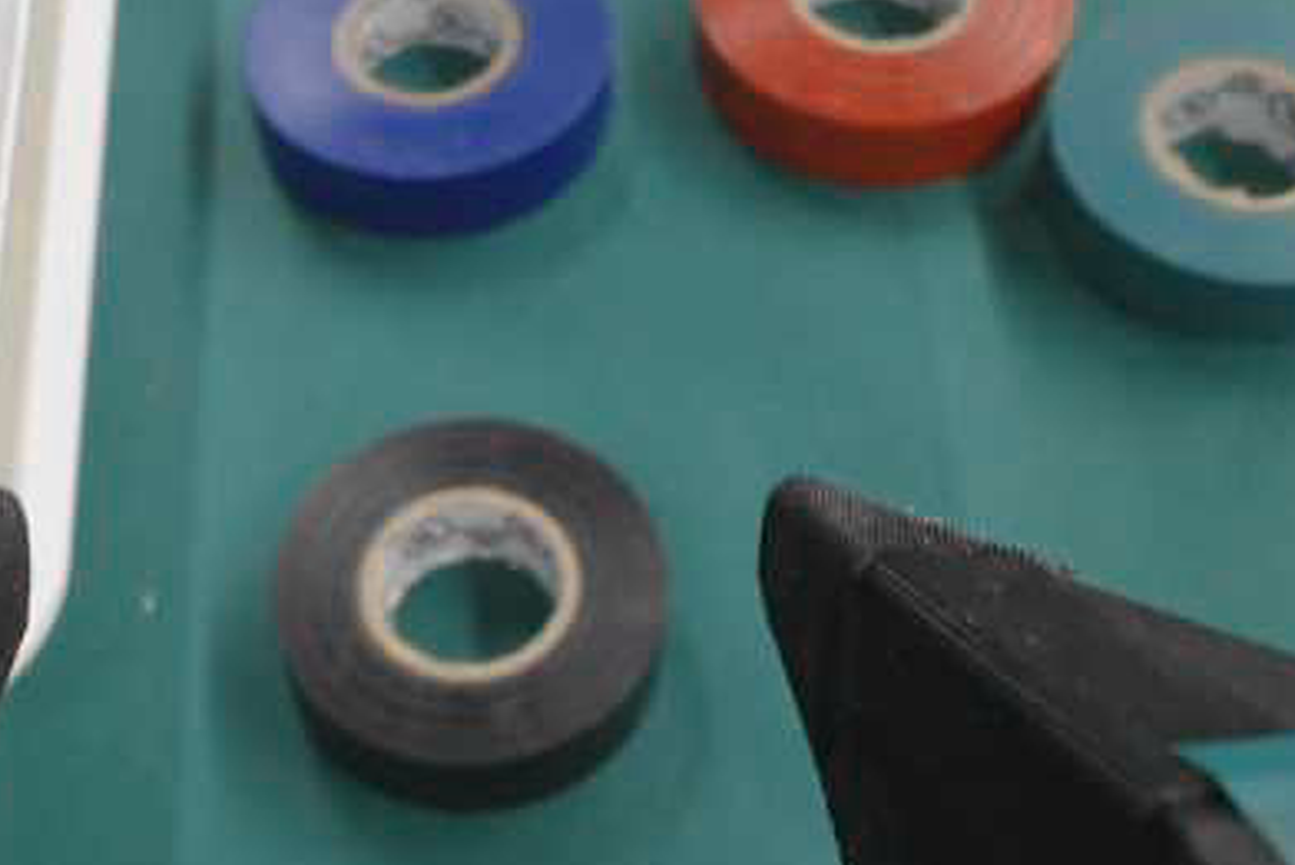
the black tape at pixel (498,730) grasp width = 6.4 cm.
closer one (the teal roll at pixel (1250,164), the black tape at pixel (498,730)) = The black tape.
